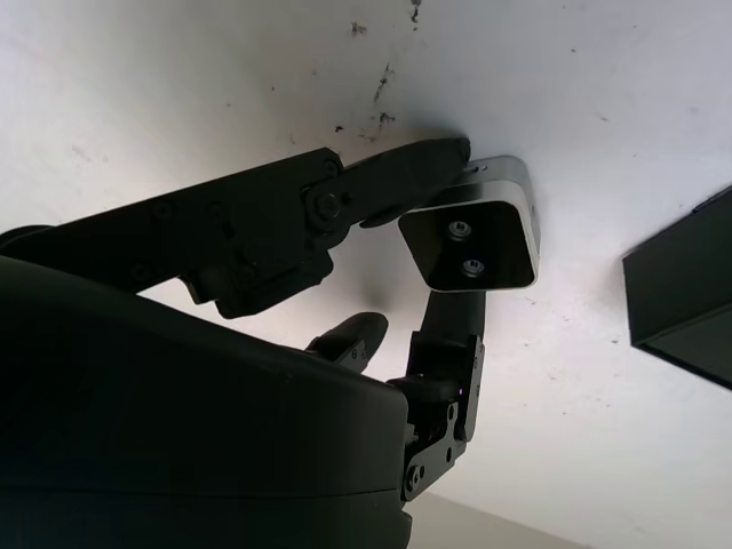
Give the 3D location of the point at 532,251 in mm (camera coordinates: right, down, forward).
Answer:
(47, -7, 136)

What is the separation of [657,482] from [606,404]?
5.15 inches

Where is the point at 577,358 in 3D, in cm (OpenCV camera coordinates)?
(10.4, 4.3, 23.0)

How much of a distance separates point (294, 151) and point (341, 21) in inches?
2.24

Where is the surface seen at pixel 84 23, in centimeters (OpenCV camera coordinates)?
(-10.0, -8.7, 15.3)

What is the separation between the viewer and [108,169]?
216mm

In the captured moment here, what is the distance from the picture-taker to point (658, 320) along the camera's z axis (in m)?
0.14

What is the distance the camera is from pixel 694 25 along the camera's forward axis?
100mm

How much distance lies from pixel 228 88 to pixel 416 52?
0.232 feet

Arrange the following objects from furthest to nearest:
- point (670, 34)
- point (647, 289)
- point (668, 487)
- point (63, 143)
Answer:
point (668, 487) > point (63, 143) > point (647, 289) > point (670, 34)

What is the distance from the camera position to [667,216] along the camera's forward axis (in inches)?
5.62

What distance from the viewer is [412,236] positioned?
14.8 cm

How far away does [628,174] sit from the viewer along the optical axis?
0.445 feet

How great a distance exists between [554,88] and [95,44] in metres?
0.16

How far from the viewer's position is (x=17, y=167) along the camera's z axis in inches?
9.30

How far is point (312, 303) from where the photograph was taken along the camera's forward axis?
0.863 feet

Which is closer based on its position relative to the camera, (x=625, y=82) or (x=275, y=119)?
(x=625, y=82)

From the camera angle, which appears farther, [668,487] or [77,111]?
[668,487]

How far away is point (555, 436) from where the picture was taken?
12.54 inches

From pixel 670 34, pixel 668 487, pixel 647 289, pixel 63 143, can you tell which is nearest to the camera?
pixel 670 34

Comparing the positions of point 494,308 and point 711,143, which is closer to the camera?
point 711,143

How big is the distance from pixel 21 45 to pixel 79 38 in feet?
0.10

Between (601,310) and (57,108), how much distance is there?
24.8 centimetres
